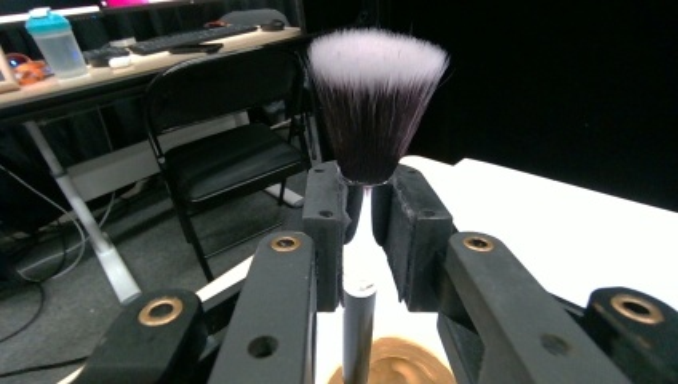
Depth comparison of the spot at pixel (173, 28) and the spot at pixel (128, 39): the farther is the spot at pixel (173, 28).
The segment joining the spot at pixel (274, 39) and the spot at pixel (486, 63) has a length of 0.66 m.
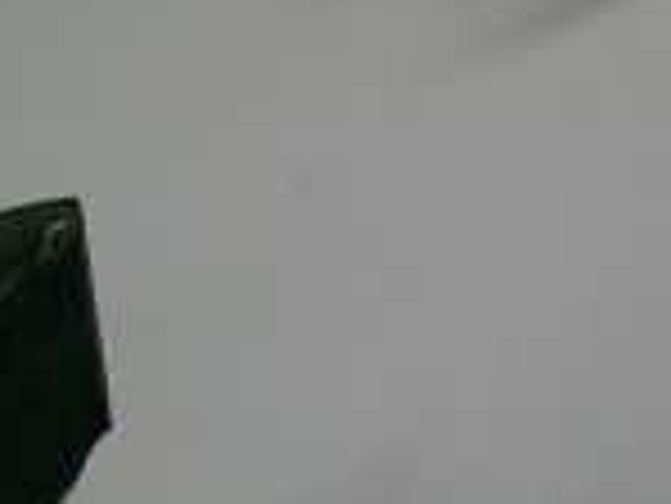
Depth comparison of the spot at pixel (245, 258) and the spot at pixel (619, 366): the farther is the spot at pixel (245, 258).
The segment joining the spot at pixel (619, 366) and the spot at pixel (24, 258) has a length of 0.13 m.
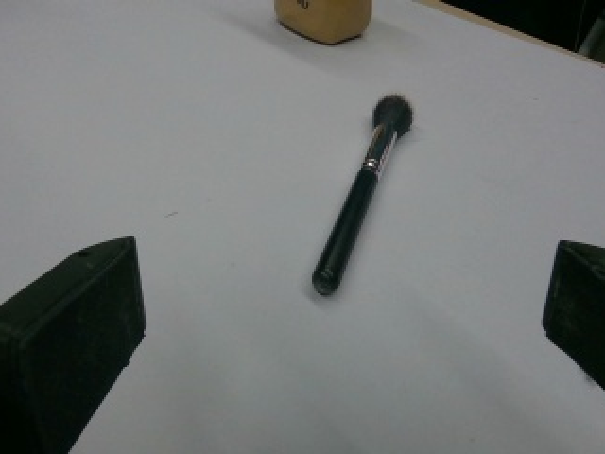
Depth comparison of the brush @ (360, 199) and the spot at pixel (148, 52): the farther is the spot at pixel (148, 52).
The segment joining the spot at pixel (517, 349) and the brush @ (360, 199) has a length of 0.09 m.
